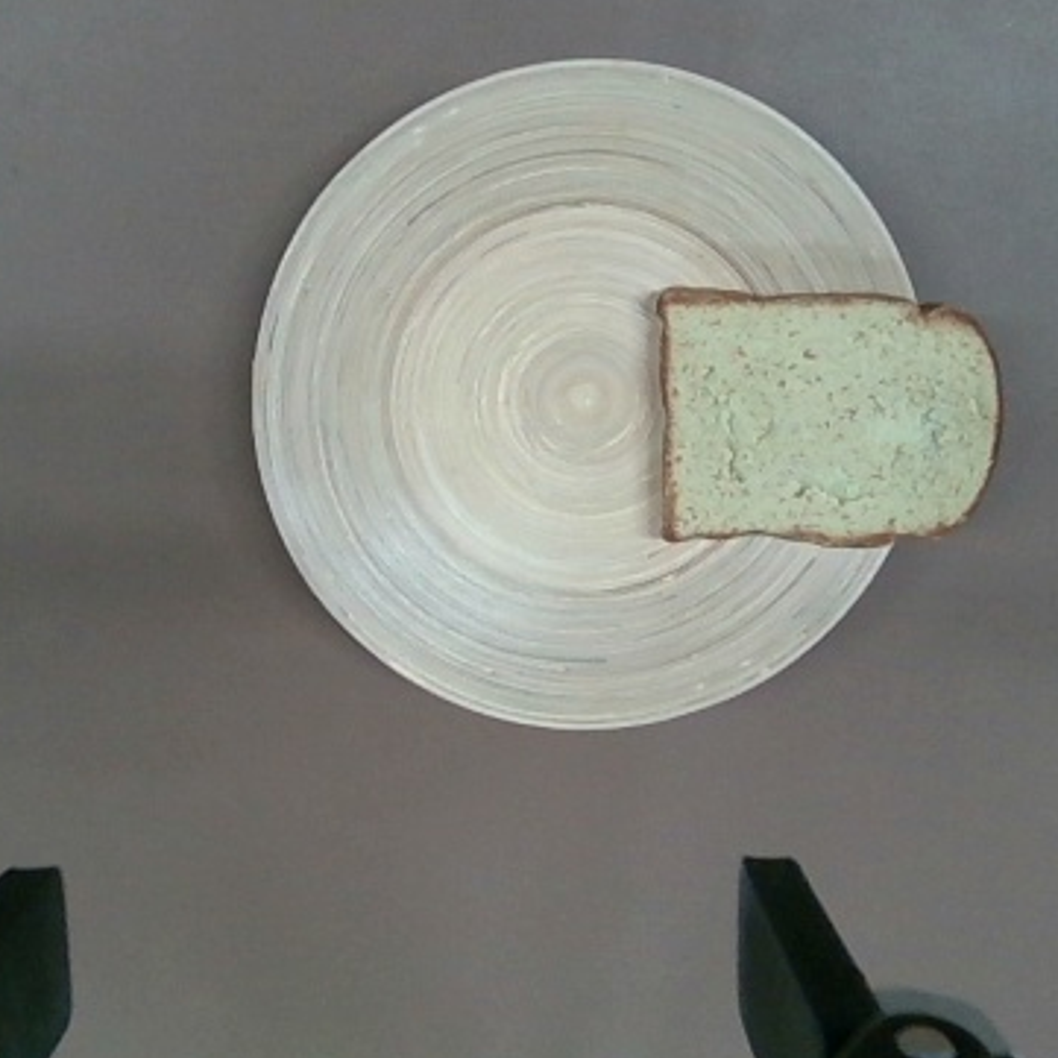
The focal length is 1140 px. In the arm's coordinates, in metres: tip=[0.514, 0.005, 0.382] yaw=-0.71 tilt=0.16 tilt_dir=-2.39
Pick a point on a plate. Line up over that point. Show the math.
Plate: at (455, 405)
Going straight down, the gripper lands at: (472, 386)
Error right in the image ≈ -0.008 m
Error up in the image ≈ -0.009 m
Image right, in the arm's axes = (cos(yaw), sin(yaw)) = (cos(-0.71), sin(-0.71)) = (0.758, -0.652)
Image up, in the arm's axes = (-sin(yaw), cos(yaw)) = (0.652, 0.758)
Move = error right · image right + error up · image up = -0.008 · (0.758, -0.652) + (-0.009) · (0.652, 0.758) = (-0.012, -0.002) m
Target = tip + move = (0.514, 0.005) + (-0.012, -0.002) = (0.502, 0.003) m
Distance to move = √((-0.012)² + (-0.002)²) = 0.012 m
Lined up before the move (within 0.02 m)? 0.012 < 0.02, so yes
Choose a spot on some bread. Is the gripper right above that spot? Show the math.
Bread: at (833, 420)
Going straight down, the gripper lands at: (472, 386)
Error right in the image ≈ 0.157 m
Error up in the image ≈ -0.009 m
Image right, in the arm's axes = (cos(yaw), sin(yaw)) = (cos(-0.71), sin(-0.71)) = (0.758, -0.652)
Image up, in the arm's axes = (-sin(yaw), cos(yaw)) = (0.652, 0.758)
Move = error right · image right + error up · image up = 0.157 · (0.758, -0.652) + (-0.009) · (0.652, 0.758) = (0.113, -0.109) m
Target = tip + move = (0.514, 0.005) + (0.113, -0.109) = (0.627, -0.104) m
Distance to move = √(0.113² + (-0.109)²) = 0.157 m
Lined up (within 0.02 m)? 0.157 ≥ 0.02, so no
